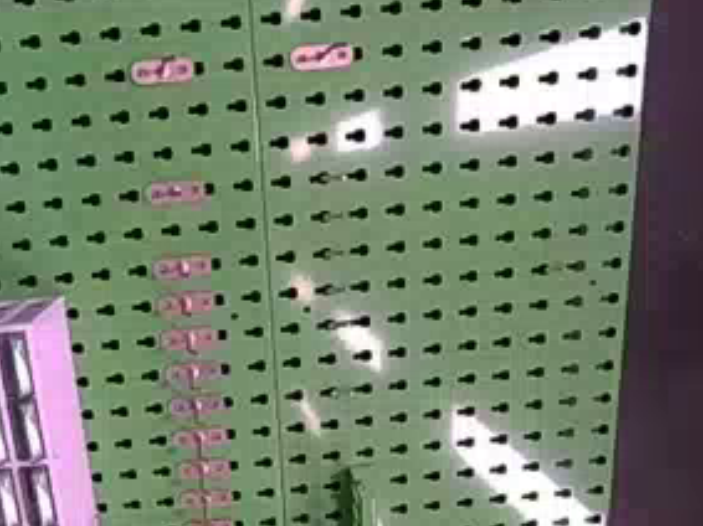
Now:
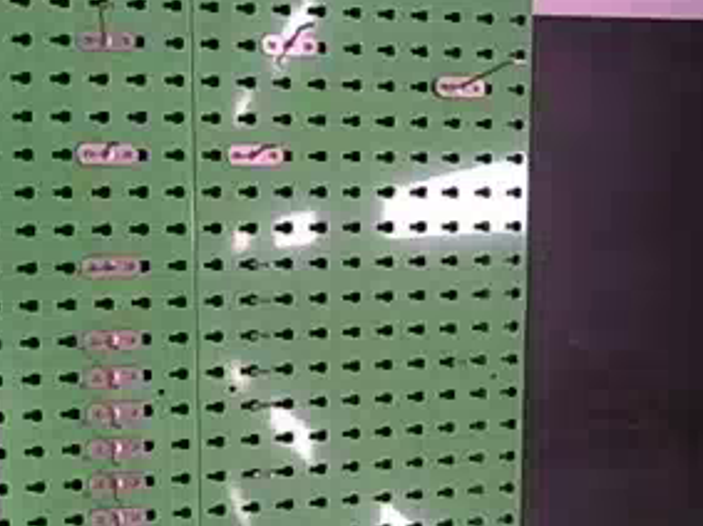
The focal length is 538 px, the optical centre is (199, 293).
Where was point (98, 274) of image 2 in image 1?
[162, 200]
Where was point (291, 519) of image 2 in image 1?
[371, 435]
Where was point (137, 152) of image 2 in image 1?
[194, 66]
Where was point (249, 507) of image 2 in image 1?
[328, 424]
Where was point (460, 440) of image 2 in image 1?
[552, 351]
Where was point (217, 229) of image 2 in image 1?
[284, 143]
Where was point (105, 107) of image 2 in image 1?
[155, 18]
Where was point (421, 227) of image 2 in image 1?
[512, 122]
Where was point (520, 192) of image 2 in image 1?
[635, 69]
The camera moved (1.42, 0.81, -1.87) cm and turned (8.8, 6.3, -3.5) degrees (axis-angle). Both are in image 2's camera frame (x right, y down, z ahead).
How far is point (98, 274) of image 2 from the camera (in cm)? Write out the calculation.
In image 1: (162, 200)
Lens distortion: small
Corrected for the turn = (162, 200) rotated by (-8.8, -6.3, 3.5) degrees = (106, 279)
Disparity in x = 106 - 98 = 8 px, too small to triangulate
Depth ≈ 71.9 cm
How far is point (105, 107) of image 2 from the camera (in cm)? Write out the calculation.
In image 1: (155, 18)
Lens distortion: small
Corrected for the turn = (155, 18) rotated by (-8.8, -6.3, 3.5) degrees = (113, 109)
Disparity in x = 113 - 105 = 8 px, too small to triangulate
Depth ≈ 70.6 cm
